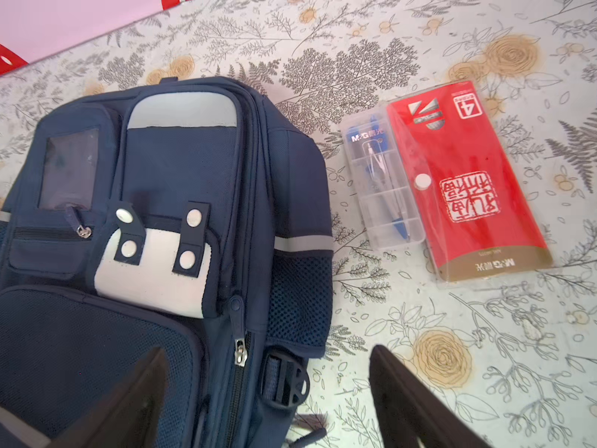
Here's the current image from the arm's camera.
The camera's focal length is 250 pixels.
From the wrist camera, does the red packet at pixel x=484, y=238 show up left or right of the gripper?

right

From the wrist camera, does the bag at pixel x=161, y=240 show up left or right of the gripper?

left

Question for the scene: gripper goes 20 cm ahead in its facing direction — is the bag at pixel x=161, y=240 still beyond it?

Nope

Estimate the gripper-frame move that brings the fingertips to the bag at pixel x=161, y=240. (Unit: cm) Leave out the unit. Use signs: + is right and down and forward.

[-8.7, 2.2, 11.9]

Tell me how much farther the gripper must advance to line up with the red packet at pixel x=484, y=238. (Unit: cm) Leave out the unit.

10.8

